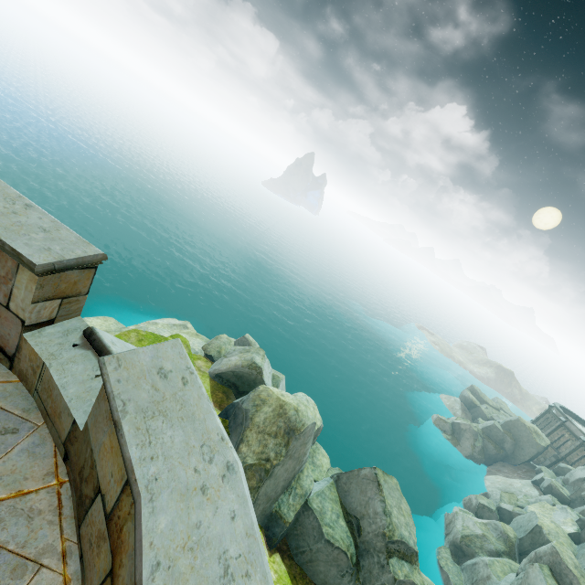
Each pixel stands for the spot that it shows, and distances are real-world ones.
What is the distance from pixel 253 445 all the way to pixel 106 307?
26256 millimetres

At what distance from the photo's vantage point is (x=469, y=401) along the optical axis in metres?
52.0

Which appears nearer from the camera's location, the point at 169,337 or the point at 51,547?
the point at 51,547

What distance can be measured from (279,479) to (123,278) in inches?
1568

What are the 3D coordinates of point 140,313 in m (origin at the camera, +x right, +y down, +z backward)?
(-17.80, 2.41, -34.22)

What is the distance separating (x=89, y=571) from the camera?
2.19 meters

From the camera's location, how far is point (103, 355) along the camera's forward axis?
3.24 meters

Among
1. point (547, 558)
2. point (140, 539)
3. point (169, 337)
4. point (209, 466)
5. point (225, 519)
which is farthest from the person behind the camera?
point (547, 558)

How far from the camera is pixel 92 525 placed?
222cm

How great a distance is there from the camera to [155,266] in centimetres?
5041

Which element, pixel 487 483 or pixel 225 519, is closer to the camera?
pixel 225 519

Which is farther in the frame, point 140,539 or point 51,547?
point 51,547

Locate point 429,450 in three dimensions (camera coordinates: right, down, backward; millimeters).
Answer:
(19768, 22809, -42312)

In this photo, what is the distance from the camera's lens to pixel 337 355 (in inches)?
2603

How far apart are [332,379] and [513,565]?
3979 cm

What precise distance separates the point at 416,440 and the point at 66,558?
169 feet

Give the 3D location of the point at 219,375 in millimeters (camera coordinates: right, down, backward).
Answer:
(-4821, 5488, -19406)

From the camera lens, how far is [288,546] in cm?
1430

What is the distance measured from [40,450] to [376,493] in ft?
56.5

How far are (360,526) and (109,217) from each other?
62898 mm

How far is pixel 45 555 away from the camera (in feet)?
7.48

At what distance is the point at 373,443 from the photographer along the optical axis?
48.8 meters

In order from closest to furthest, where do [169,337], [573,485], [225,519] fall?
[225,519] < [169,337] < [573,485]
